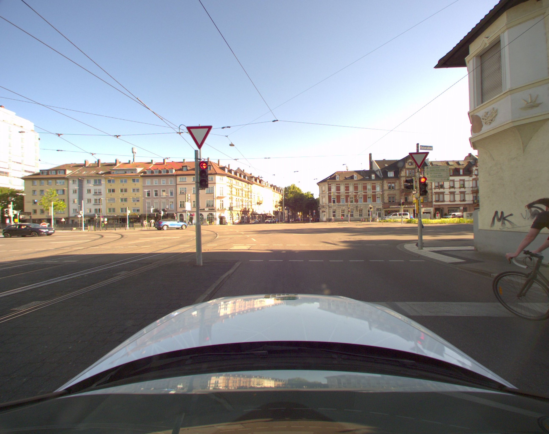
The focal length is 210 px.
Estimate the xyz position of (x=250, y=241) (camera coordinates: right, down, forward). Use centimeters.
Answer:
(-167, 152, 1220)

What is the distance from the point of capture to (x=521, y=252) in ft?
9.91

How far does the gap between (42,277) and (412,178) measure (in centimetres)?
1277

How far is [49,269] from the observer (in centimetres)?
607

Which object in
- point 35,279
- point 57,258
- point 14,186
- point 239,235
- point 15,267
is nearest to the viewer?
point 35,279

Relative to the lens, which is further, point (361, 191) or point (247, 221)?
point (247, 221)

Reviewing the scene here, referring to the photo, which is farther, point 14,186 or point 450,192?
point 14,186

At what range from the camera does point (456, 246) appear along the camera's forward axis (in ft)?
28.8

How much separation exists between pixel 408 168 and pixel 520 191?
2327 inches

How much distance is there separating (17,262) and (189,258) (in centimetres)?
610

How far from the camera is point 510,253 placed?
301 cm

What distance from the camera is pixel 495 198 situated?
22.9 ft

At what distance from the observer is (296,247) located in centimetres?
979

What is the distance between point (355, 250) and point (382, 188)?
5527 centimetres

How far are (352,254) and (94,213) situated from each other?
7490 centimetres

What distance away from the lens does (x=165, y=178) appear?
2295 inches

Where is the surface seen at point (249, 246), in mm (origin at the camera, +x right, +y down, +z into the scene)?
(-1409, 1485, 10134)

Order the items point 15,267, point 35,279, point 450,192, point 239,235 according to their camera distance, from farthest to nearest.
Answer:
point 450,192
point 239,235
point 15,267
point 35,279

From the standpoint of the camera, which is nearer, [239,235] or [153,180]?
[239,235]

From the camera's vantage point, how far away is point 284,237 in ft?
48.3

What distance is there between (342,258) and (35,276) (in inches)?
348

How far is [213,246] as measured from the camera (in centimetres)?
1044

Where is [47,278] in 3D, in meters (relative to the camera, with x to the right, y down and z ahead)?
(-5.73, 1.55, 5.10)
